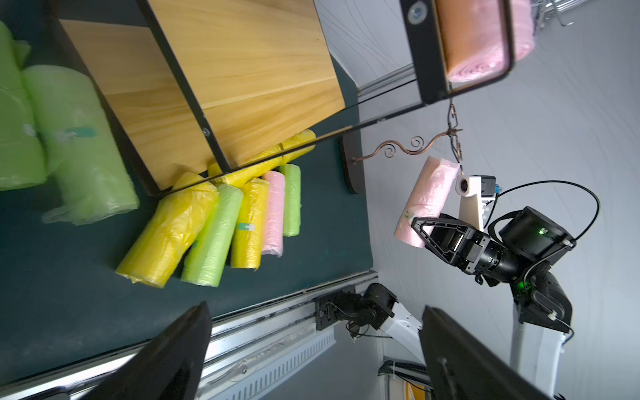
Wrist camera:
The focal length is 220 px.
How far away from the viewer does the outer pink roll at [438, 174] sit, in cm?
The depth is 35 cm.
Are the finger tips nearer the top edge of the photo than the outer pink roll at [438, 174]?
No.
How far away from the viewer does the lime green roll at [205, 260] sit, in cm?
The depth is 30 cm.
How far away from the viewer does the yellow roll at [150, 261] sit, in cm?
The depth is 25 cm.
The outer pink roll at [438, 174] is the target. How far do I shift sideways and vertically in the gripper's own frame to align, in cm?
It's 19 cm to the right and 4 cm down in the gripper's frame.
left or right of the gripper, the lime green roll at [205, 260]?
left
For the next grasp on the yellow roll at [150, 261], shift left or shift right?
Left, I think.
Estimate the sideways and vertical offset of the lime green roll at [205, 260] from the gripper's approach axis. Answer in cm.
Aligning the claw with the lime green roll at [205, 260] in the gripper frame takes 15 cm to the left and 13 cm down.
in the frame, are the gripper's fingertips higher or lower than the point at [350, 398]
In the frame, the gripper's fingertips appear higher than the point at [350, 398].
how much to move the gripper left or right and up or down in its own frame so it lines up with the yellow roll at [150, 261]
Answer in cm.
Aligning the claw with the yellow roll at [150, 261] in the gripper frame takes 19 cm to the left and 9 cm down.
